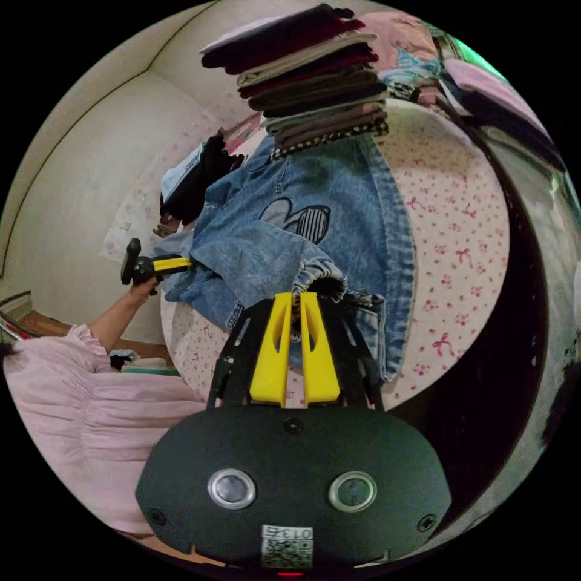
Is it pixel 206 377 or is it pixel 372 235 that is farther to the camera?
pixel 206 377

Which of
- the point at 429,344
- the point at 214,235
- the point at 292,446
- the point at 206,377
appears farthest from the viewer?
the point at 214,235

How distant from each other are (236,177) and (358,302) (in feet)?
2.259

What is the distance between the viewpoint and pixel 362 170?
0.328 m

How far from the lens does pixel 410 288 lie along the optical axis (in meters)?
0.224

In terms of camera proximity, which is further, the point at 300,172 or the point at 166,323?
the point at 166,323

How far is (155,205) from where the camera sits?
1758 mm

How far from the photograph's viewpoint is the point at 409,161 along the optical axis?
282 millimetres

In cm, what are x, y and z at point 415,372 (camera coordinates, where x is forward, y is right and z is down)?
(20.4, 19.1, 11.7)

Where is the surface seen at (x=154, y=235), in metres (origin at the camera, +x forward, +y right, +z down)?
(1.867, -1.959, -0.868)

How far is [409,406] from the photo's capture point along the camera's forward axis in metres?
0.192

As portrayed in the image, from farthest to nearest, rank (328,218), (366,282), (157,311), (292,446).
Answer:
(157,311), (328,218), (366,282), (292,446)

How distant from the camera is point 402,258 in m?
0.239

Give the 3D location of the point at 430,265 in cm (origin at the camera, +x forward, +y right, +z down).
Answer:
(22.9, 23.6, -5.2)

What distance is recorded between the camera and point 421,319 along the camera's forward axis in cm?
22.0

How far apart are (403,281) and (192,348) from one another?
625 mm

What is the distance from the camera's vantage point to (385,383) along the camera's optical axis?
0.225 metres

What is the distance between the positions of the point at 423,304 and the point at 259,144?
105.8 centimetres

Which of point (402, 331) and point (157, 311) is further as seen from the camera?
point (157, 311)

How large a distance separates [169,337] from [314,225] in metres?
0.765

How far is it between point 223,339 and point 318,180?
495 millimetres

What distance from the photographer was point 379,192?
0.967 ft

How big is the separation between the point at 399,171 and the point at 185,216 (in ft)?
3.405
